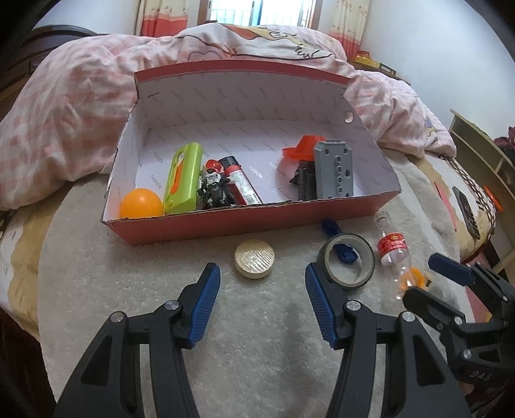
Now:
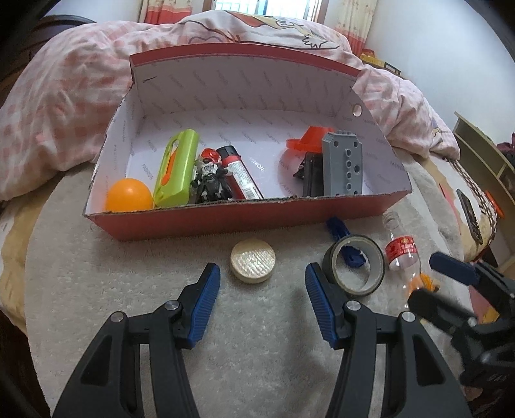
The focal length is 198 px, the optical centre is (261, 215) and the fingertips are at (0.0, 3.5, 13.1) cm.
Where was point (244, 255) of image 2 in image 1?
[247, 253]
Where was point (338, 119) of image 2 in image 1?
[331, 126]
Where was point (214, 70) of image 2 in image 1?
[213, 86]
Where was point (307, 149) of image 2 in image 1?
[300, 158]
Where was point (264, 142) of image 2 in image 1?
[262, 151]
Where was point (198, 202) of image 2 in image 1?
[205, 208]
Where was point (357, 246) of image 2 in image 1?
[348, 243]
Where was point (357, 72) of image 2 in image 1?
[347, 80]
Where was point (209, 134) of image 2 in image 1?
[210, 145]
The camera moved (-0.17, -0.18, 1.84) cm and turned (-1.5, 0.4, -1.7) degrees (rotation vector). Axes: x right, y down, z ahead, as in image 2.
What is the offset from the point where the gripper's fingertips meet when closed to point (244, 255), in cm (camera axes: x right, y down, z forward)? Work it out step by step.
Match in image 1: (247, 253)
Lens distortion: small
Corrected for the turn = (247, 253) rotated by (1.5, -0.4, 1.7) degrees = (245, 247)
Parallax in y = 247 − 255 = -8 px, too small to triangulate
Depth ≈ 13.1 cm
Right of the camera = (x − centre x) × depth / focal length = (244 − 261) × 13.1 / 198 = -1.1 cm
Down from the camera = (y − centre y) × depth / focal length = (255 − 215) × 13.1 / 198 = 2.6 cm
From the fingertips = (right, down, depth) − fingertips = (-1.1, 2.6, 13.1) − (0.0, 3.5, 13.1) = (-1.1, -0.9, 0.0) cm
Is that point where the fingertips would close? yes
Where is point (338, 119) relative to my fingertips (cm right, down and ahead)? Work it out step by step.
Match in image 1: (331, 126)
Lens distortion: too large to triangulate
Depth ≈ 25.3 cm
Right of the camera ≈ 11.4 cm
Down from the camera ≈ -14.3 cm
From the fingertips = (right, down, depth) − fingertips = (11.4, -14.3, 25.3) − (0.0, 3.5, 13.1) = (11.4, -17.8, 12.2) cm
Is that point where the fingertips would close? no
